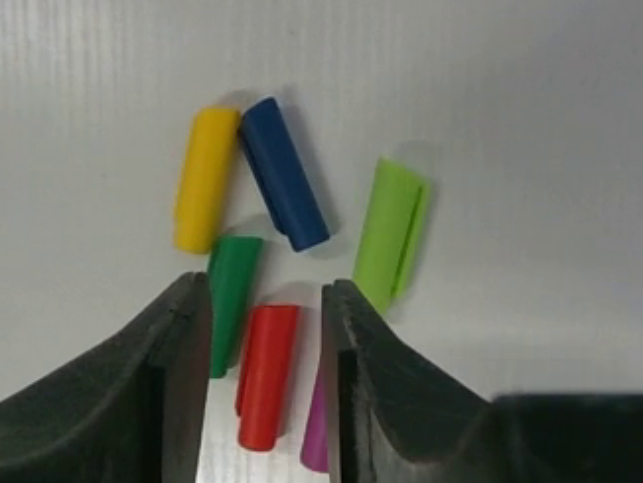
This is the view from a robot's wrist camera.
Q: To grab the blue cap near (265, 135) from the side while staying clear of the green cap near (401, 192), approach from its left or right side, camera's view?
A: left
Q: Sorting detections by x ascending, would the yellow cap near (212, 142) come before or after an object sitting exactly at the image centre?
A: before
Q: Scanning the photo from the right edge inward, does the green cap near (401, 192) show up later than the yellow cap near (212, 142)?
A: no
